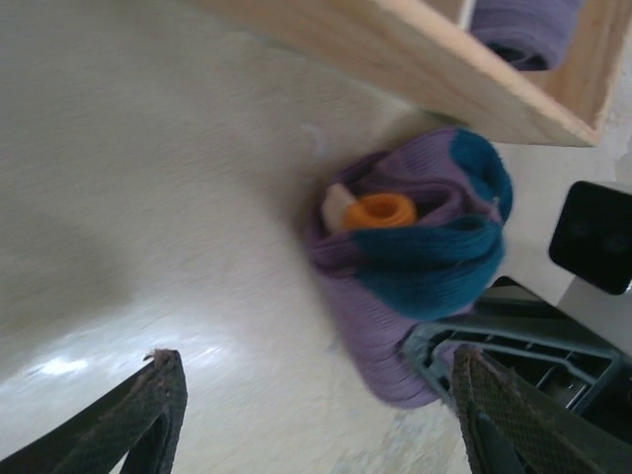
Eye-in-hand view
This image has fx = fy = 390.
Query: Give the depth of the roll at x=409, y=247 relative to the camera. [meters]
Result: The camera is 0.107 m from the roll at x=409, y=247.
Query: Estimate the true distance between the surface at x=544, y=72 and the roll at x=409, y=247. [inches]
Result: Roughly 5.3 in.
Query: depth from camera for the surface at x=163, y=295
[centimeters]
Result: That's 12.0 cm.
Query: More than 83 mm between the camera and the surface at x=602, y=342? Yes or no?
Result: yes
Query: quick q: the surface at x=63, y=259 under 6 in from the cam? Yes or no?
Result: yes
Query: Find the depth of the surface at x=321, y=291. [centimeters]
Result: Around 15.8 cm.
